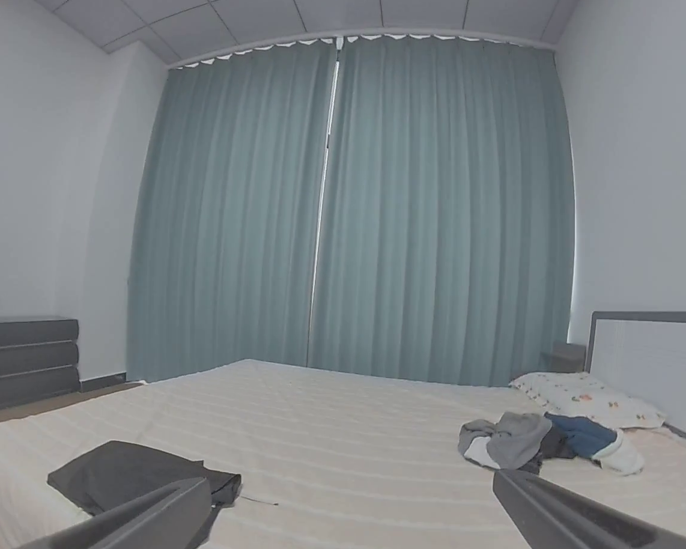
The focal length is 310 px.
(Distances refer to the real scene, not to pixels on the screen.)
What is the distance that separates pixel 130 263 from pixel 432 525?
2809 mm

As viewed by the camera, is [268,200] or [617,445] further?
[268,200]

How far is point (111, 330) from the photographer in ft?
7.046

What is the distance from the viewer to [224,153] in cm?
231.0

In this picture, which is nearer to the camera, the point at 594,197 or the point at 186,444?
the point at 186,444

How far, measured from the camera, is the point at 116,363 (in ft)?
7.086

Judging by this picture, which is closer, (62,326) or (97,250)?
(62,326)

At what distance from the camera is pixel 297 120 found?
2.225 metres

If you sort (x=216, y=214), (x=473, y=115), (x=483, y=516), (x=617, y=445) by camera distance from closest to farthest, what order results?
1. (x=483, y=516)
2. (x=617, y=445)
3. (x=473, y=115)
4. (x=216, y=214)

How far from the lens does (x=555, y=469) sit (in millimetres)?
580

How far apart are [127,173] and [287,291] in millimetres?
1726

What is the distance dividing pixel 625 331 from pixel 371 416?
1.278 m

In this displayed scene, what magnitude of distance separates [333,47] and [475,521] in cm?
293.7

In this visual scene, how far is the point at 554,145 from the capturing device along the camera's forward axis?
188.1cm

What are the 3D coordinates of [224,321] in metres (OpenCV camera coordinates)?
(-0.853, 0.324, 2.145)

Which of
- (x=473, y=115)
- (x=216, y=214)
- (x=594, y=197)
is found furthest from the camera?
(x=216, y=214)

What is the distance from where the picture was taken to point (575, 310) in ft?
5.615

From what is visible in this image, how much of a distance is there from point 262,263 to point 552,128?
7.426 feet

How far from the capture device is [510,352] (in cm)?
179.8

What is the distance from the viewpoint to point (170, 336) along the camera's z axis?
7.289ft

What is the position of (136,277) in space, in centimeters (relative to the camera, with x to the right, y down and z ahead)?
(-173.2, -2.0, 234.5)

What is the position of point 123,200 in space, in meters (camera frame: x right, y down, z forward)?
(-1.788, -0.662, 2.254)

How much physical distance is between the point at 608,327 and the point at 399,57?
7.507ft
